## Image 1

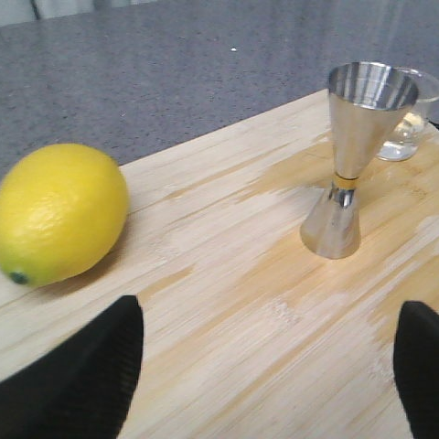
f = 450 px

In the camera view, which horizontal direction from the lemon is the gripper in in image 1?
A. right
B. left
A. right
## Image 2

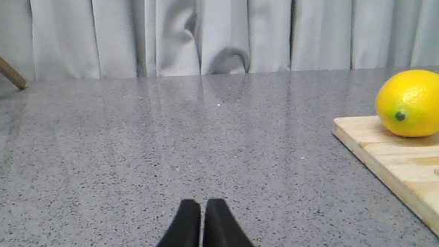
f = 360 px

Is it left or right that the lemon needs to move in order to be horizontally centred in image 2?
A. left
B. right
A. left
